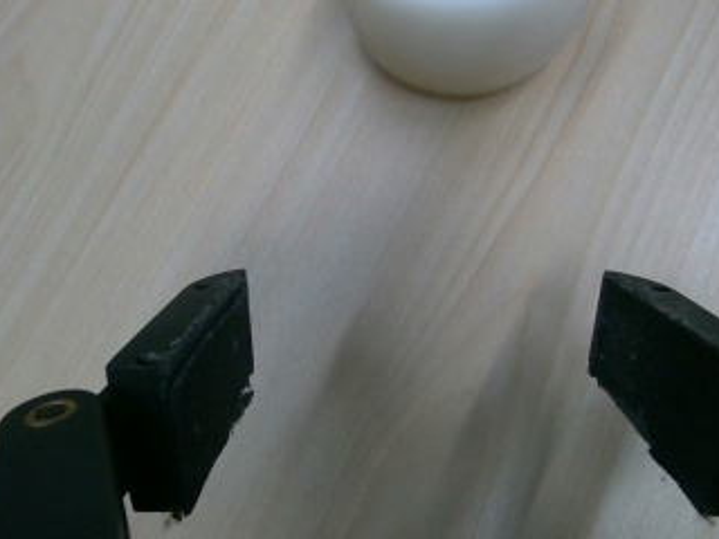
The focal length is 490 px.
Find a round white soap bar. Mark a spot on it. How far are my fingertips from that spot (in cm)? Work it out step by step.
Where the fingertips would meet: at (421, 302), depth ≈ 11.4 cm
Round white soap bar: at (461, 48), depth ≈ 11.1 cm
Forward = object depth - fingertip depth = 11.1 - 11.4 = -0.3 cm
Right of the fingertips ≈ 0.9 cm
Down from the fingertips ≈ -5.8 cm
Distance = sqrt(forward^2 + right^2 + down^2) = sqrt((-0.3)^2 + 0.9^2 + (-5.8)^2) = 5.9 cm
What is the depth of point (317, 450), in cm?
12.7
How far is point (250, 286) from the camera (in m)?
0.14
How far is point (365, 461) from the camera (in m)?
0.12
